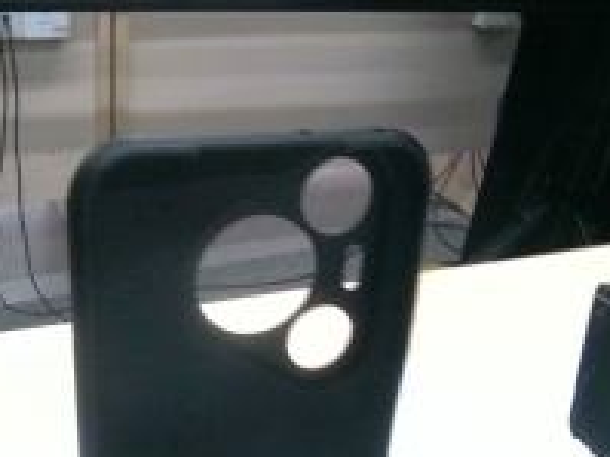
1. please estimate depth for the point at [568, 381]
[A] 0.36 m [B] 0.21 m
A
2. Is the point at [605, 213] or is the case at [237, 421] the farther one from the camera?
[A] the point at [605, 213] [B] the case at [237, 421]
A
3. How far does the point at [1, 53] lie from the point of view of this shot?
[A] 1.17 m [B] 1.81 m [C] 4.28 m [D] 2.78 m
A
4. Which lies at a shorter distance from the camera: the point at [280, 19] or the point at [562, 338]?
[A] the point at [280, 19] [B] the point at [562, 338]
B
5. Distance, the point at [280, 19] to the case at [237, 421]?
[A] 1.44 m [B] 2.41 m [C] 0.51 m [D] 0.85 m
A
6. what depth is the point at [163, 62] at
[A] 2.37 m [B] 1.38 m [C] 0.47 m [D] 0.80 m
B
